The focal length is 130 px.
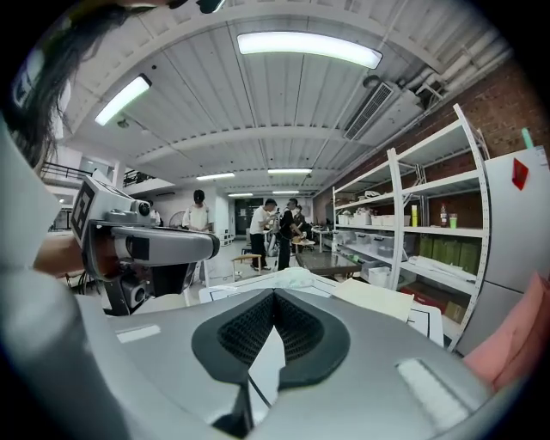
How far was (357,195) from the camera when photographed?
3026 mm

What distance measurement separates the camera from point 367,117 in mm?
1343

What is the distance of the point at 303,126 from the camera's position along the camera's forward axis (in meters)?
2.095

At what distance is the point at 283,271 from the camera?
638 mm

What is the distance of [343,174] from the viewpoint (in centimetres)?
364.5

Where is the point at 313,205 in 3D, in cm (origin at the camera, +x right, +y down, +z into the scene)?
(185.5, -85.2, 604.9)

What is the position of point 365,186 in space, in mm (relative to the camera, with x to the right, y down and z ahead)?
(1994, -823, 2448)

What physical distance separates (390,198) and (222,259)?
13.304 ft

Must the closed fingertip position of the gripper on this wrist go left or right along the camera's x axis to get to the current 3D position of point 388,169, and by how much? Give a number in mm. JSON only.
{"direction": "right", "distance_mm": 1652}

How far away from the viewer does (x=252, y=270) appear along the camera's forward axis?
2849 mm

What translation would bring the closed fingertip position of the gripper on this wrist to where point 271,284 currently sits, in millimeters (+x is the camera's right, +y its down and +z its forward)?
(-10, 253, 516)

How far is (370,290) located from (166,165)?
4.924m

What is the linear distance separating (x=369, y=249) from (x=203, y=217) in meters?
2.723

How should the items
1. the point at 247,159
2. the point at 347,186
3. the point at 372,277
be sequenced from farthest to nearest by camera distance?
the point at 247,159
the point at 347,186
the point at 372,277

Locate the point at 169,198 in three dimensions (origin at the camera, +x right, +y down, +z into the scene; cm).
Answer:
(-471.1, -111.3, 487.6)

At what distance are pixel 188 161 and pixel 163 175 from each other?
1.660 metres

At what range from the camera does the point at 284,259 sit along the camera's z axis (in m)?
2.700

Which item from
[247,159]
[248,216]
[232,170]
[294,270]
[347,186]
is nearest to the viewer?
[294,270]

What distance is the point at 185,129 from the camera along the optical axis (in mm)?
1888

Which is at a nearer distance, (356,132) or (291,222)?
(356,132)

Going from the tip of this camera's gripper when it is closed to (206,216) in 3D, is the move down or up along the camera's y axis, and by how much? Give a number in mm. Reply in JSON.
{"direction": "up", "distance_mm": 165}

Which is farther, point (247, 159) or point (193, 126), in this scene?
point (247, 159)

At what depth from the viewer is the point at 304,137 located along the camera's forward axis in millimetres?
2170

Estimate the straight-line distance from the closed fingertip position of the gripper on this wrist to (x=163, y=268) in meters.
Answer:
0.134

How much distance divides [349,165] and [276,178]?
268.1cm

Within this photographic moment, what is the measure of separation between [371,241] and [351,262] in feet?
2.448
